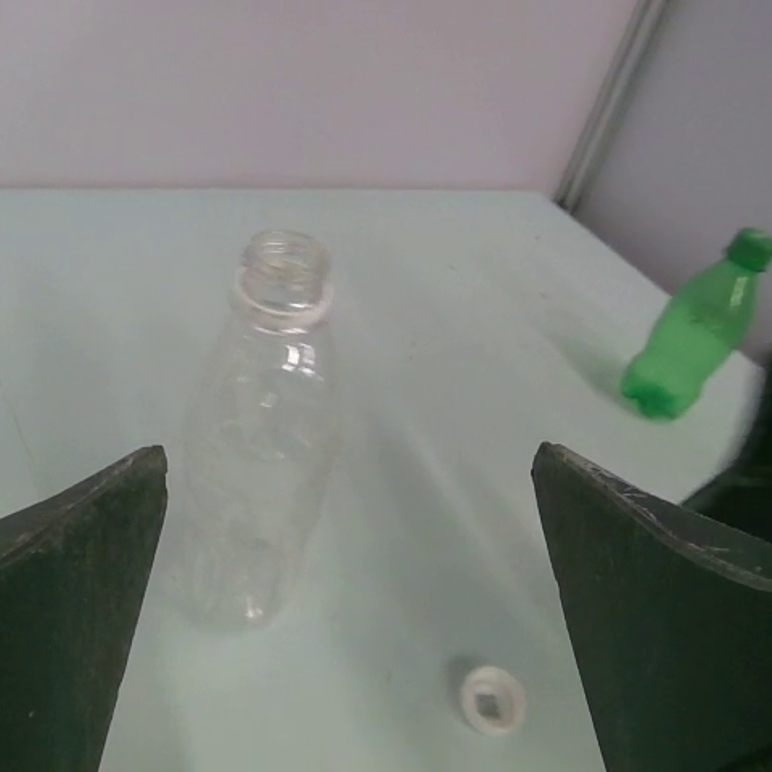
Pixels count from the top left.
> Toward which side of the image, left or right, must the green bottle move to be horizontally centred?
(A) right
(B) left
B
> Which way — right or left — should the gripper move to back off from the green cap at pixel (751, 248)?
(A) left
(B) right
A
